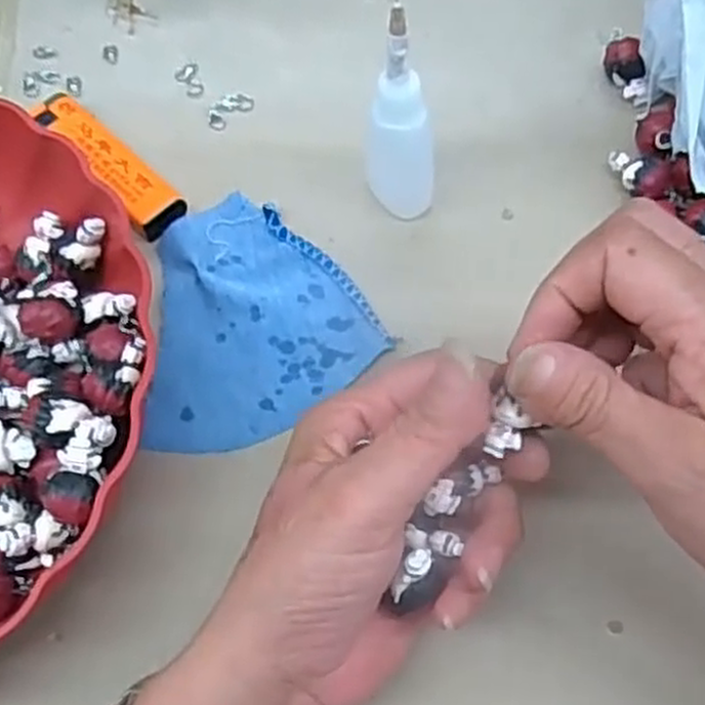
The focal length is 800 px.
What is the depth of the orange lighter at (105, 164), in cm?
34.7
